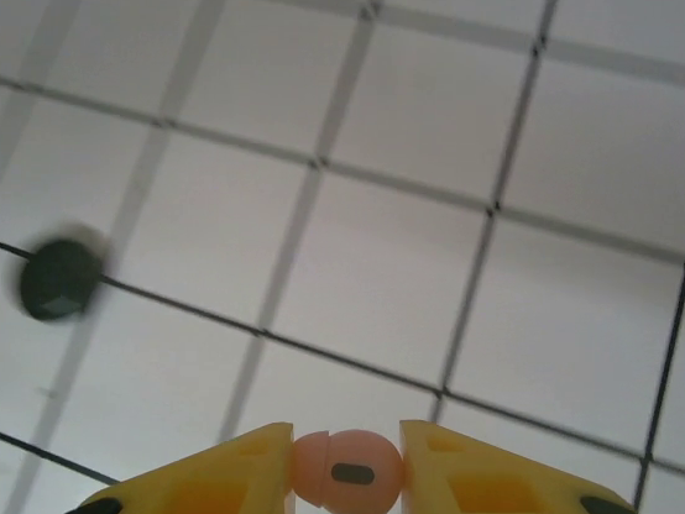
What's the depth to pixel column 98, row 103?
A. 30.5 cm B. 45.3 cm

A. 30.5 cm

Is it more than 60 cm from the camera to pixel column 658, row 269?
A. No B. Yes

A. No

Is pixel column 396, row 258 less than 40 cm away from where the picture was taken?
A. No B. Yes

B. Yes

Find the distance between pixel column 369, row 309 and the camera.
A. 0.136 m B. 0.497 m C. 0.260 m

C. 0.260 m

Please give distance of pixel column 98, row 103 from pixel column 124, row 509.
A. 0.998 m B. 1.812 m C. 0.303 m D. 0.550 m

C. 0.303 m

